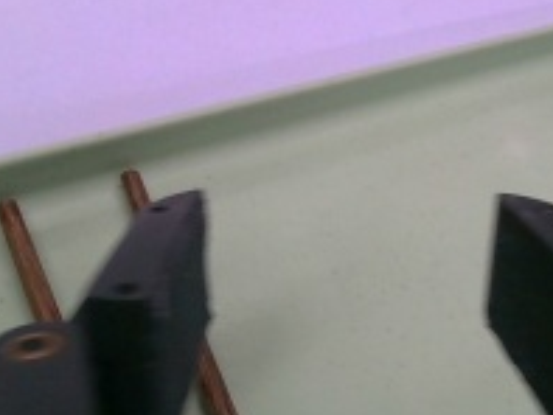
Query: How far does the surface at x=346, y=248 lie from the point of view of this shot?
(a) 5.9 inches
(b) 10.7 inches
(c) 19.2 inches
(d) 3.3 inches
Result: (a) 5.9 inches
Query: Which is nearer to the camera, would you say: the surface at x=543, y=239 or the surface at x=237, y=393?
(a) the surface at x=237, y=393
(b) the surface at x=543, y=239
Result: (b) the surface at x=543, y=239
Query: Answer this for the image: the surface at x=37, y=29 closer to the camera than the surface at x=548, y=99?
(a) Yes
(b) No
Result: (a) Yes
Query: Tell me the distance between the camera and the surface at x=108, y=298.
(a) 1.3 inches
(b) 2.8 inches
(c) 6.0 inches
Result: (b) 2.8 inches
Query: What's the camera depth reading for the surface at x=296, y=222?
(a) 9.4 inches
(b) 23.5 inches
(c) 5.9 inches
(d) 14.8 inches
Result: (c) 5.9 inches
